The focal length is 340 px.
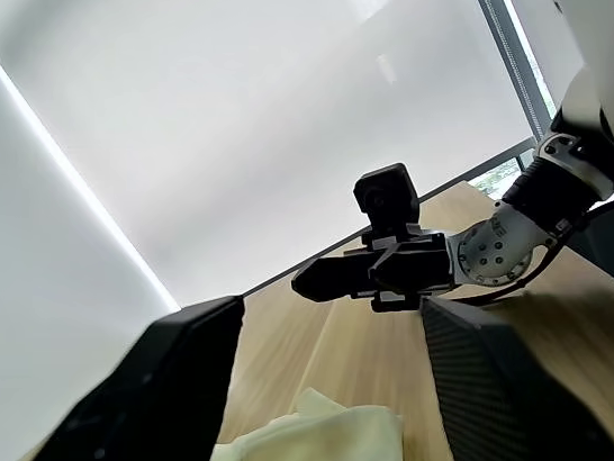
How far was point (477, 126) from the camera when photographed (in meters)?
0.83

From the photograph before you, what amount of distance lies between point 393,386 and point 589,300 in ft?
0.52

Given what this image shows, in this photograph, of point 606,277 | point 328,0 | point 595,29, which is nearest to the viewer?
point 595,29

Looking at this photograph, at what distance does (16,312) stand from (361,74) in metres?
0.93

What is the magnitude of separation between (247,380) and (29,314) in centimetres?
62.9

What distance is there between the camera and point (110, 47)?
0.94 m

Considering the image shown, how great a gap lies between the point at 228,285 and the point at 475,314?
98.8 cm

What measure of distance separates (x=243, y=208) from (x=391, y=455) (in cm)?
82.5

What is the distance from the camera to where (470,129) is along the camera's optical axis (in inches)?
32.96

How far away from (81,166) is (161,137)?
0.831 ft

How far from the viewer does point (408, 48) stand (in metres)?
0.82

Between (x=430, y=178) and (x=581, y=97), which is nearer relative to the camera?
(x=581, y=97)

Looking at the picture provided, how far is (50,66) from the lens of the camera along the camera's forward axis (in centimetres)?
97.8

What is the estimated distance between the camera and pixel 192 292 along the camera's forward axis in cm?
103.6

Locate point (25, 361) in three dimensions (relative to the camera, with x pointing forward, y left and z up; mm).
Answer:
(701, 575, -268)

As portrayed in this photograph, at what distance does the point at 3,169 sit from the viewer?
0.88 meters

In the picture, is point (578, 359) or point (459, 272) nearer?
point (578, 359)

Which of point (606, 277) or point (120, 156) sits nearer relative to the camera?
point (606, 277)

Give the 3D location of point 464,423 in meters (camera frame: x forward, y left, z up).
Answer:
(0.068, -0.034, -0.042)

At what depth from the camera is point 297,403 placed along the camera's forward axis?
0.966 feet

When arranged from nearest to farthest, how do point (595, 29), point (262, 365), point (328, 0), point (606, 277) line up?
point (595, 29) → point (606, 277) → point (262, 365) → point (328, 0)

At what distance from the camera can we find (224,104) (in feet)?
3.03

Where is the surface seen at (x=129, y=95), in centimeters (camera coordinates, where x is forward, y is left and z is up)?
(95.8, 45.8, 34.8)
